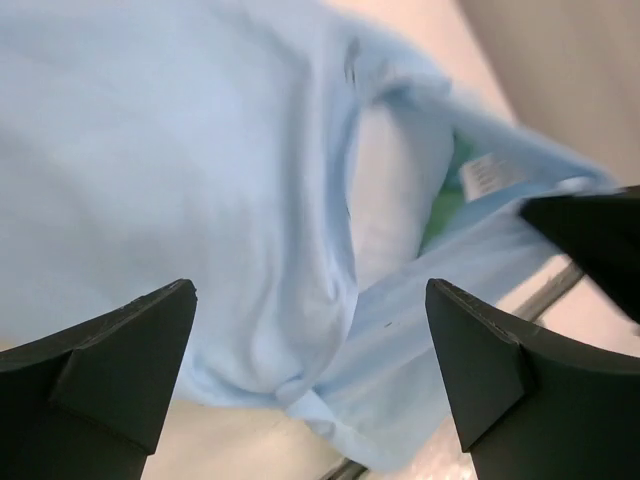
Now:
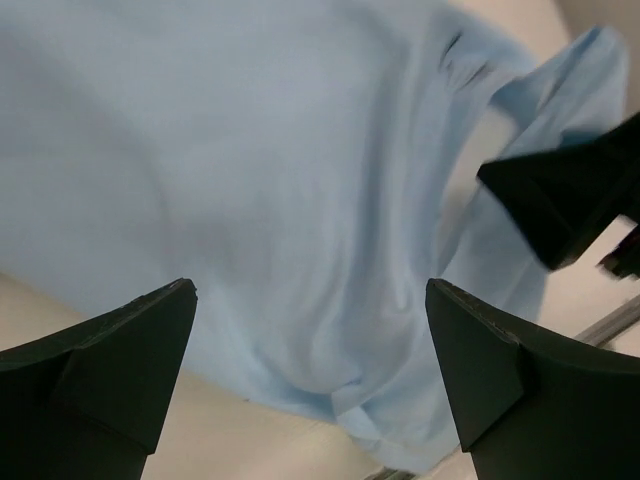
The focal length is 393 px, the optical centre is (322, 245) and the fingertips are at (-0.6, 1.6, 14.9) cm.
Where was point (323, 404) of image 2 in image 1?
[270, 401]
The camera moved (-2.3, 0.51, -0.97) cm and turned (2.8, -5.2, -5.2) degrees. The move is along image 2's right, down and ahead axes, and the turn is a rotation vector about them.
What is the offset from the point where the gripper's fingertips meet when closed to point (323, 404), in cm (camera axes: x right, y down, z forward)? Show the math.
Same point in image 1: (270, 401)
Lens distortion: small
Without the rotation = (270, 401) rotated by (-2.8, 5.2, 5.2) degrees = (290, 418)
Parallax in x = 290 - 323 = -33 px
Pixels from centre = 290 - 322 = -32 px
Depth = (focal length · move right - pixels from centre · move ahead) / parallax = (393 · (-2.3) - (-32) · (-0.97)) / (-33) = (-903.9 - 31.04) / (-33) = -934.94 / (-33) = 28.3 cm
Right of the camera = (x - centre x) · depth / focal length = (323 - 322) · 28.3 / 393 = 0.1 cm
Down from the camera = (y - centre y) · depth / focal length = (404 - 245) · 28.3 / 393 = 11.4 cm
From the fingertips = (right, down, depth) - fingertips = (0.1, 11.4, 28.3) - (-0.6, 1.6, 14.9) = (0.7, 9.8, 13.4) cm
Would the fingertips close on that exact spot? no
